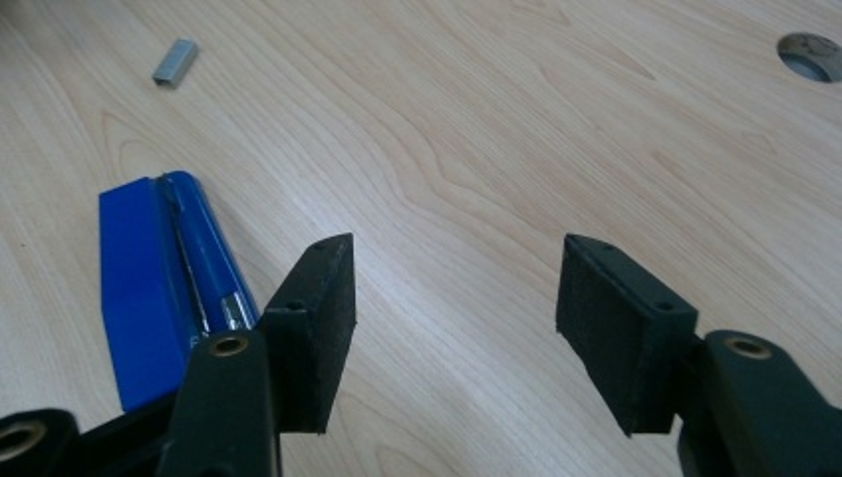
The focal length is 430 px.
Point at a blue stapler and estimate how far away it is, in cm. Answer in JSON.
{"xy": [177, 297], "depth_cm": 16.1}
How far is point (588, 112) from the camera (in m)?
0.270
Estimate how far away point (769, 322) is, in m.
0.210
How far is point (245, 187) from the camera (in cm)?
24.1
